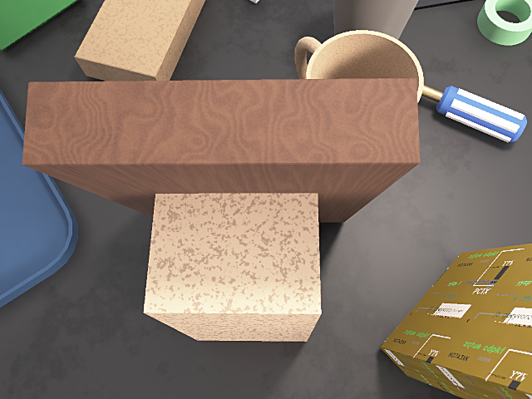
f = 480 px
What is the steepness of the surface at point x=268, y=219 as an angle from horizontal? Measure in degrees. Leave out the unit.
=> 0
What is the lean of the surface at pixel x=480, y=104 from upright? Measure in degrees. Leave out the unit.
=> 83
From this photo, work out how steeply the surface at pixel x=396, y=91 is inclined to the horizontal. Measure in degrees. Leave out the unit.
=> 13
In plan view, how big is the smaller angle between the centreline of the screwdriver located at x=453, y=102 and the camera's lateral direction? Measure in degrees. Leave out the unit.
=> 29
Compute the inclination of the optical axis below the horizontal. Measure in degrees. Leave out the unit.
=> 69
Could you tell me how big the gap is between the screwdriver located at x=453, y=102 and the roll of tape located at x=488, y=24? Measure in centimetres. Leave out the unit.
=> 8
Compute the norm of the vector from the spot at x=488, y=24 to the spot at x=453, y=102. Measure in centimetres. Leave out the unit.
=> 10
